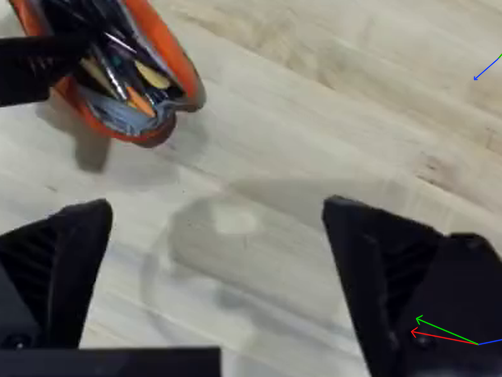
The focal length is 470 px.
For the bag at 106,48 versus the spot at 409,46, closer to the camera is the bag at 106,48.
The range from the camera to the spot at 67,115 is 458 mm.
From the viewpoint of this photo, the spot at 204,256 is 473 mm away.
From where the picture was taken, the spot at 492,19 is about 497 mm away.
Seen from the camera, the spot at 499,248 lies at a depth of 500 mm.
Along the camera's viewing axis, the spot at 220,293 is 475 mm out.
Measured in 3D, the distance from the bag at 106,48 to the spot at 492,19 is 391 mm.
